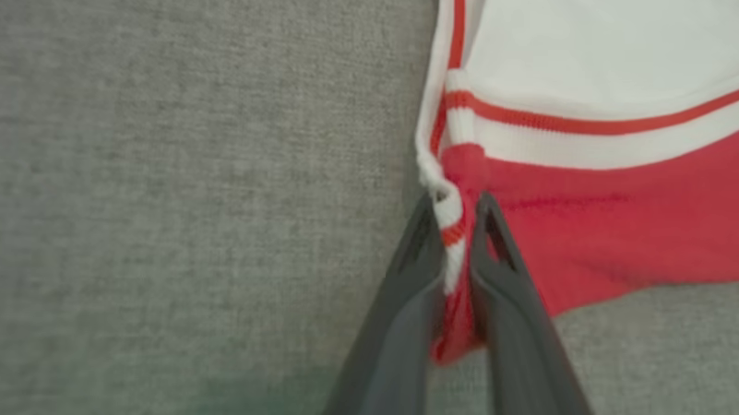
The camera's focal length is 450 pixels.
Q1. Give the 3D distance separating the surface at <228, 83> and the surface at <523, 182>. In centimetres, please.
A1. approx 7.1 cm

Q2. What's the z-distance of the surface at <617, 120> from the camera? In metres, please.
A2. Around 0.118 m.

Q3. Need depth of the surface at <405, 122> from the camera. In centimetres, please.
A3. About 10.6 cm.

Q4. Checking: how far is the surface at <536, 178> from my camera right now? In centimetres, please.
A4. It's 10.8 cm away.

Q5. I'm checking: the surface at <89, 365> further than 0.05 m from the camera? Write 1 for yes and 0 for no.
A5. 1

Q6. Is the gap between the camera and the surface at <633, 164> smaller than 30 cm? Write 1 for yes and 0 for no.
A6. 1

